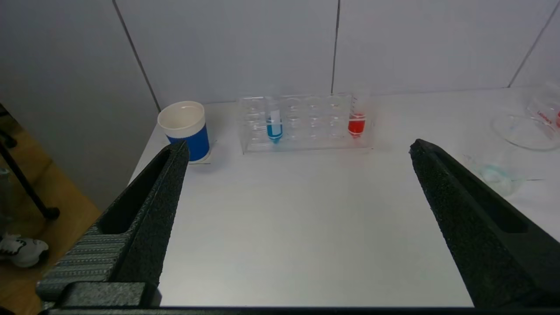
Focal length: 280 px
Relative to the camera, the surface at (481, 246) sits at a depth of 8cm.
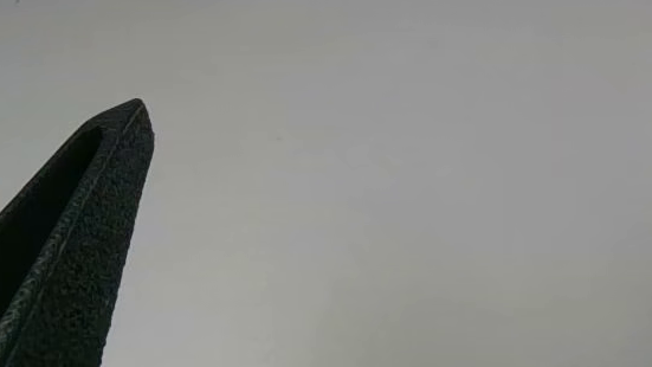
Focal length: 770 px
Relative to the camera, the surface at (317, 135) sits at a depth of 33cm.
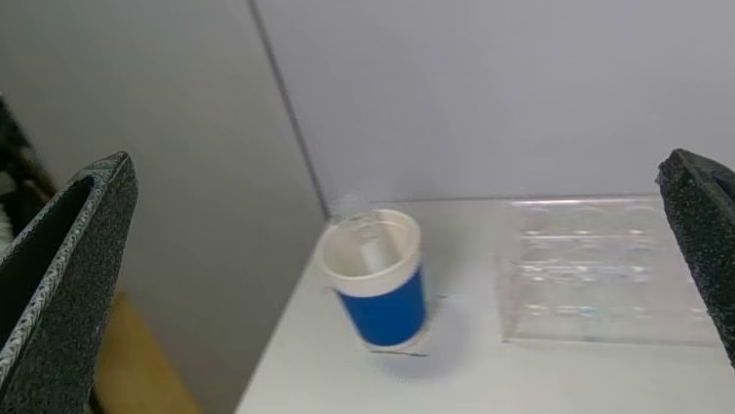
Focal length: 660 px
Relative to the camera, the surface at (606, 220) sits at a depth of 58cm.
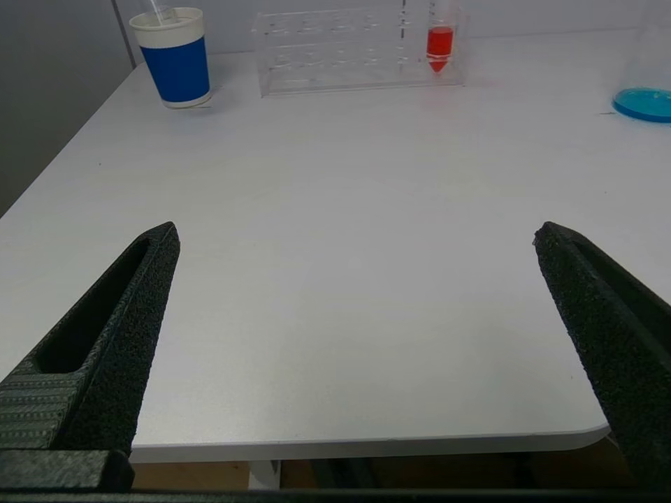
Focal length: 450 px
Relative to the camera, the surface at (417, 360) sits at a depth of 25cm.
